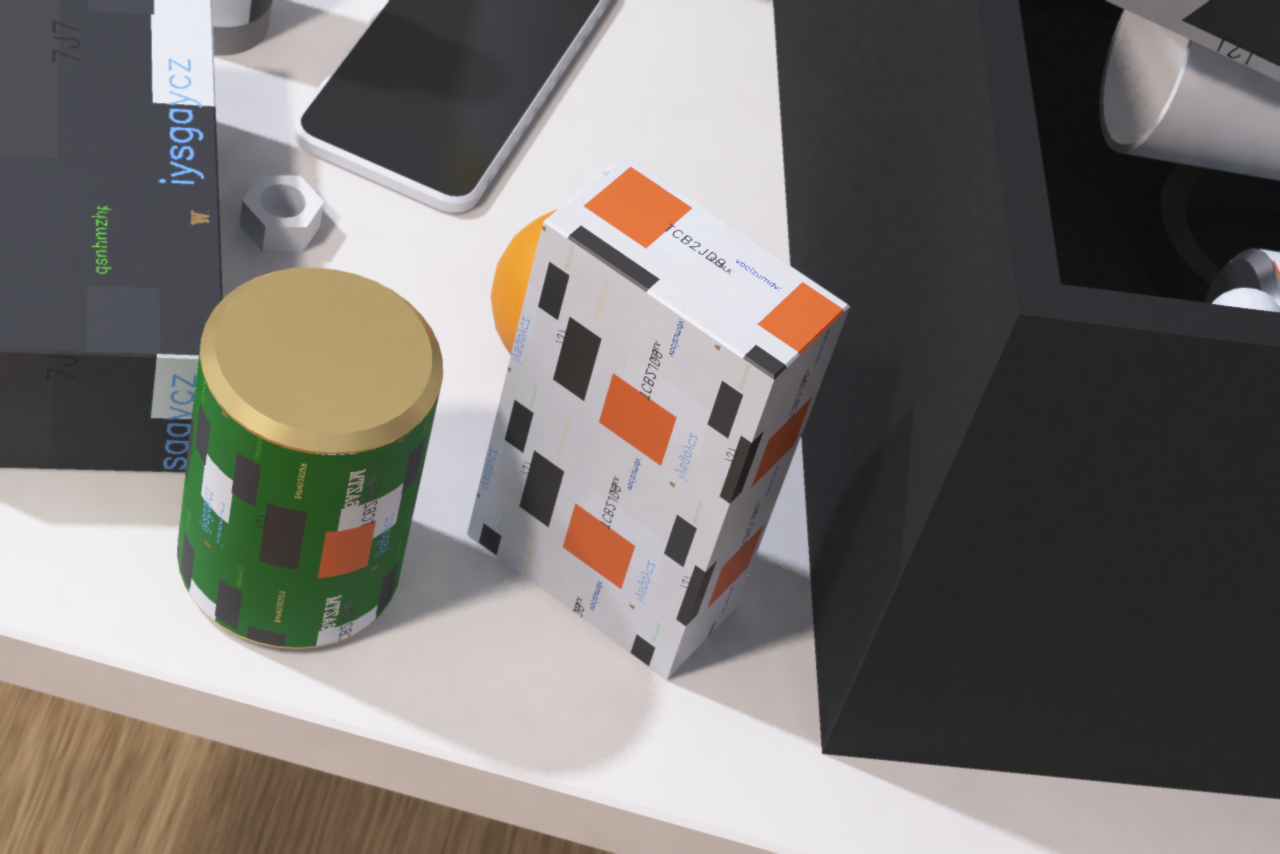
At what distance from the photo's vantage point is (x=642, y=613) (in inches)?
35.91

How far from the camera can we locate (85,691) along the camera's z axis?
0.90m

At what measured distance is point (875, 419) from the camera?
0.90 metres

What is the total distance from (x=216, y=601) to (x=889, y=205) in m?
0.25

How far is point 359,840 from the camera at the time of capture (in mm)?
1685

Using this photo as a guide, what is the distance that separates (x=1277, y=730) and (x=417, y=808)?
877 millimetres

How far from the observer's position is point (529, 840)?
1.71 metres

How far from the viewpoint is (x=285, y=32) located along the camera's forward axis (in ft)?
3.57

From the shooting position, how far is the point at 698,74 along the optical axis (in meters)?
1.12

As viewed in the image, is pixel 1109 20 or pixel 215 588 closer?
pixel 215 588

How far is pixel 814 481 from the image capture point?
38.44 inches

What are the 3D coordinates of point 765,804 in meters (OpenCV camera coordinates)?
(0.041, 0.122, 0.902)

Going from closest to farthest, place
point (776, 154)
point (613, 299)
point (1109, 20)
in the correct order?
point (613, 299) → point (776, 154) → point (1109, 20)

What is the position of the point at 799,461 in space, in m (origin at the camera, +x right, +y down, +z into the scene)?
(0.057, 0.012, 0.998)

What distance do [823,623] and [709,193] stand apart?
8.35 inches

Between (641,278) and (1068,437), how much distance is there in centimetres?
13.4

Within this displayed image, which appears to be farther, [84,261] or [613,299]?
[84,261]
